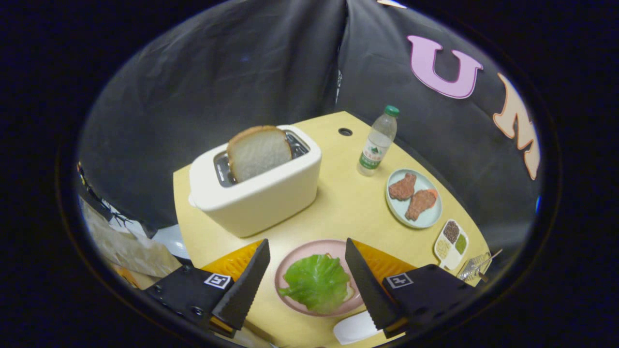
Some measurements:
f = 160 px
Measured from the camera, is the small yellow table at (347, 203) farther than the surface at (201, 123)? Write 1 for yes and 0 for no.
0

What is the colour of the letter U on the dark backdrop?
Pink or light purple.

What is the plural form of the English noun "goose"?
Geese.

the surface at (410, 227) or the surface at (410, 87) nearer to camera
The surface at (410, 227) is the nearer one.

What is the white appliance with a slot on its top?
It is a toaster.

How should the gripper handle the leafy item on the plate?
Gently, to avoid tearing it.

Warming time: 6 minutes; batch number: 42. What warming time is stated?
6 minutes.

